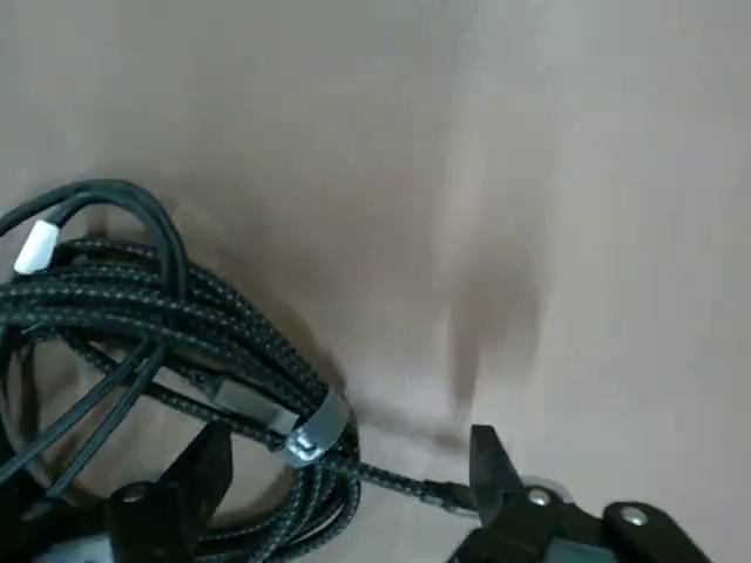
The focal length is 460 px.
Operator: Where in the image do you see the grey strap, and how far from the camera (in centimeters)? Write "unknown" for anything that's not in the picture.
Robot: (317, 431), 15 centimetres
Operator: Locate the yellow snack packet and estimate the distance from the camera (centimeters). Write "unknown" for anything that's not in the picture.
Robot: unknown
